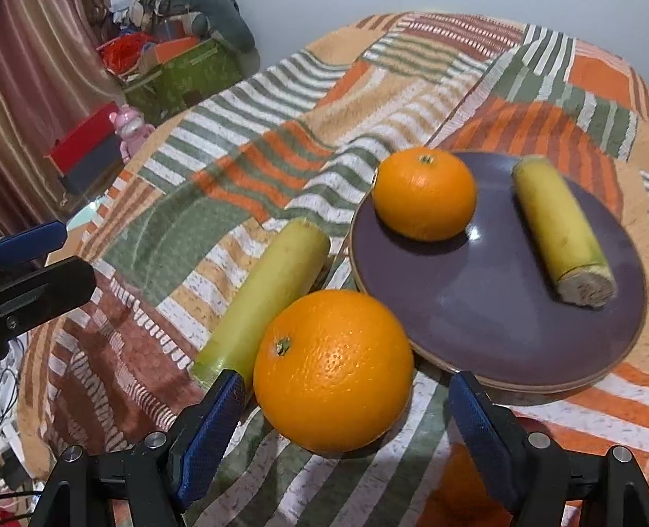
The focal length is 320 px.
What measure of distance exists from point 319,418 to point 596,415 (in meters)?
0.134

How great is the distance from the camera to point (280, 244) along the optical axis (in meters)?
0.174

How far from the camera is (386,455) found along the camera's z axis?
0.116 metres

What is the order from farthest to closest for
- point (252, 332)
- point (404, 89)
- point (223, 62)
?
point (223, 62) → point (404, 89) → point (252, 332)

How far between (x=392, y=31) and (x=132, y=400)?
563mm

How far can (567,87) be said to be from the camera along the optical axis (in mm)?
285

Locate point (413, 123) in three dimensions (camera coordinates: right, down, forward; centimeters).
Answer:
(7.8, -12.9, 26.2)

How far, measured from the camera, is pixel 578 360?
0.359 feet

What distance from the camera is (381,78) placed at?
0.372 meters

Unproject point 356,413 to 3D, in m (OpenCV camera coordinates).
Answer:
(0.010, 0.049, 0.095)

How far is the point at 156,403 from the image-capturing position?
0.137m

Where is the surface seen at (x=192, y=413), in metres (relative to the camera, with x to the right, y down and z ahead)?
(-0.040, 0.043, 0.081)

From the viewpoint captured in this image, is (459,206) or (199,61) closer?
(459,206)

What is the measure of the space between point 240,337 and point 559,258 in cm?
16.7

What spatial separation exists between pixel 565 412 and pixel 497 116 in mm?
267

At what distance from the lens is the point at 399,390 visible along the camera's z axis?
0.101 metres

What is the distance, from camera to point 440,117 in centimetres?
27.2

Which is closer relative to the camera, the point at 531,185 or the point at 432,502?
the point at 432,502

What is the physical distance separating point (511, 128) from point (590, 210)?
0.421 feet

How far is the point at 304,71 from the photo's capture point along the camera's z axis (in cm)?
38.3

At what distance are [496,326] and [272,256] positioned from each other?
0.124m

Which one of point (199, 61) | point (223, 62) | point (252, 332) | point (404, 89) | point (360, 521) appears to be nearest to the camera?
point (360, 521)

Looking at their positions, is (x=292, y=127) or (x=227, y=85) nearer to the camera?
(x=292, y=127)
